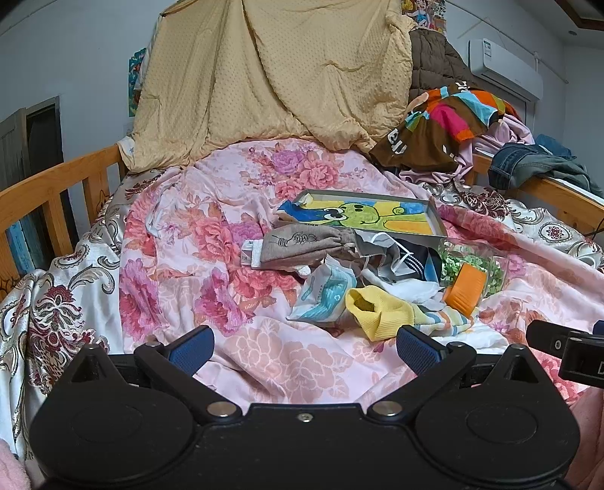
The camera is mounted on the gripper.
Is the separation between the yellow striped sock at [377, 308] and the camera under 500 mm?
Yep
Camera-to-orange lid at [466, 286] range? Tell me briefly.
330 mm, roughly.
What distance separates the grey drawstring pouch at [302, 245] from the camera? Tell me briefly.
Roughly 417 mm.
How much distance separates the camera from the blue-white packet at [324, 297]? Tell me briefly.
It's roughly 319 mm from the lens.
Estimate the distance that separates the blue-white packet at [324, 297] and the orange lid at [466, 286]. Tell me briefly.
About 192 mm apart.
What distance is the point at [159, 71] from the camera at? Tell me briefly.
Maybe 963 mm.
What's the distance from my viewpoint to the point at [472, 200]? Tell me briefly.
Looks like 644 mm.
